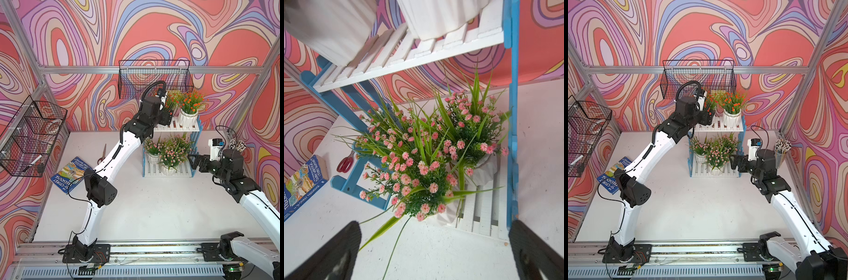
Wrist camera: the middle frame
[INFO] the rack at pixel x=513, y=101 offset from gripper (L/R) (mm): 85 right
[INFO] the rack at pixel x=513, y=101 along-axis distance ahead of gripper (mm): 112
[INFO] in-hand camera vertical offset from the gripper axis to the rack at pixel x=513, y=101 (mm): 45 up
